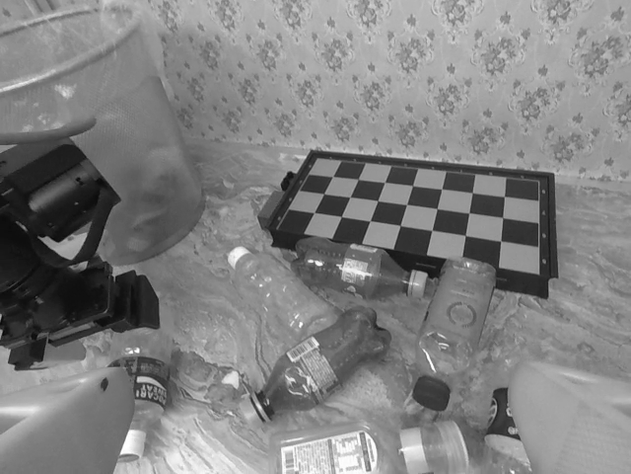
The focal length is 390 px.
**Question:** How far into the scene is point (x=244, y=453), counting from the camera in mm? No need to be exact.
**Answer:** 373mm

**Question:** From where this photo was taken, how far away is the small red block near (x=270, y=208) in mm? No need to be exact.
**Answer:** 567mm

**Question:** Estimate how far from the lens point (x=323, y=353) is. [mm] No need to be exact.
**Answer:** 369mm

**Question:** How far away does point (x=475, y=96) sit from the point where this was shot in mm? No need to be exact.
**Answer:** 555mm

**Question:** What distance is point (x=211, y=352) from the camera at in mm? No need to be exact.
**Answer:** 456mm

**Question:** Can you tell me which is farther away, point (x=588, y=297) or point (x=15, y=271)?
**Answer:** point (x=588, y=297)

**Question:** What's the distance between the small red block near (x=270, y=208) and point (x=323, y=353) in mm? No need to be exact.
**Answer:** 261mm

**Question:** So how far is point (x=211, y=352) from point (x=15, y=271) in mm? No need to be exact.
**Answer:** 229mm

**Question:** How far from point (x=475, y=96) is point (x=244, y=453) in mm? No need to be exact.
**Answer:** 545mm

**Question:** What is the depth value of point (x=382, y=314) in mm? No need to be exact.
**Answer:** 455mm

